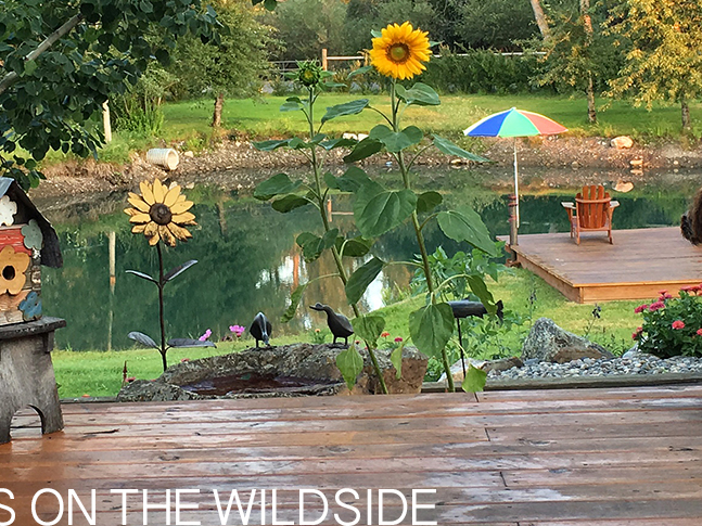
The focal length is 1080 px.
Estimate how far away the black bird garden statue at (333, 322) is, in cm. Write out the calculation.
Opposite edges: (321, 302), (346, 346)
Actual size ≈ 20.2 cm
Apparent size = √((346 − 321)² + (346 − 302)²) = 51 px
Depth = focal length × actual size ÷ apparent size = 1080 × 20.2 ÷ 51 = 427.8 cm
